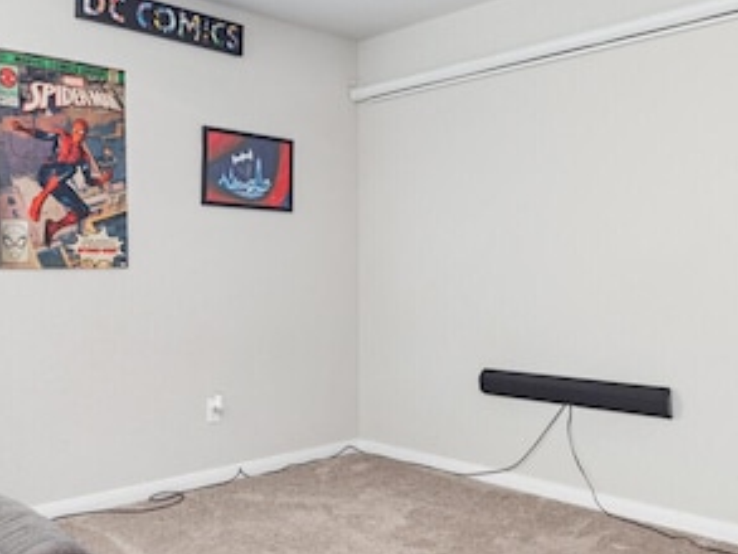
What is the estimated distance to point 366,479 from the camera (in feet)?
13.7

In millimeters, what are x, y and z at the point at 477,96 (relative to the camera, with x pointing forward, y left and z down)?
(4267, -543, -934)

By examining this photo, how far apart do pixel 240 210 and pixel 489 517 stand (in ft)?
6.39

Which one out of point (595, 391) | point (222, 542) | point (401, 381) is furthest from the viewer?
point (401, 381)

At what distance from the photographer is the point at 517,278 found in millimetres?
4134

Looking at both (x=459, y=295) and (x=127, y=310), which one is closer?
(x=127, y=310)

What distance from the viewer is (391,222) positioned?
184 inches

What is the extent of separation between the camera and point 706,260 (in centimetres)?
354

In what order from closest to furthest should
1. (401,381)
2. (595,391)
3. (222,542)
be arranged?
(222,542) < (595,391) < (401,381)

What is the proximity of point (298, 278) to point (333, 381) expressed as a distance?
67cm

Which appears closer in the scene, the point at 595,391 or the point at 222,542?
the point at 222,542

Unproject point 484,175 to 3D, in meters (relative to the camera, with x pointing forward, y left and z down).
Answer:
(4.25, -0.58, -0.53)

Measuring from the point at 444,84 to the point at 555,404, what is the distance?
177 centimetres

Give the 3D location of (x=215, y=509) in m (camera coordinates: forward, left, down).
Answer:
(3.58, 0.71, 1.06)

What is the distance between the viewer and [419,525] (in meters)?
3.47

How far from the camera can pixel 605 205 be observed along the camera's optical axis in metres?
3.83

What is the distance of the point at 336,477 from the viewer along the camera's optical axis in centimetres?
420

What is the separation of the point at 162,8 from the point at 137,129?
0.61m

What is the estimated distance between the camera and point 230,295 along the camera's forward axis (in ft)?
13.6

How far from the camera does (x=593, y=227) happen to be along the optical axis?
3870 mm

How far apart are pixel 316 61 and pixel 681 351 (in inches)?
97.1

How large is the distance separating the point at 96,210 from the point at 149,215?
0.94ft
